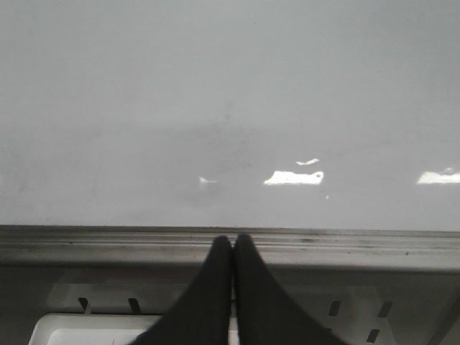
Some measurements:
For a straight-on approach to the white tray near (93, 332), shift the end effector 4.5 inches left and 6.4 inches down.
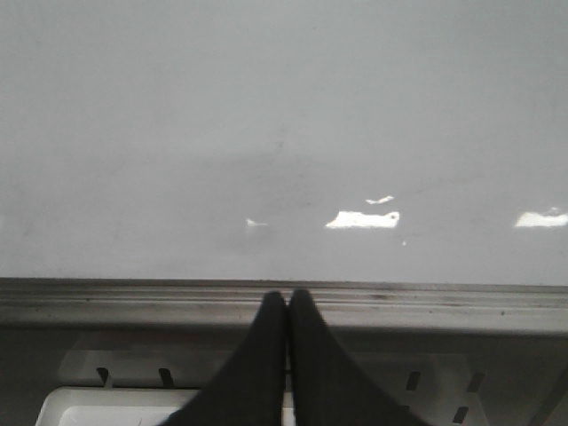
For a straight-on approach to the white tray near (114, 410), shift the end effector 4.5 inches left and 6.4 inches down.
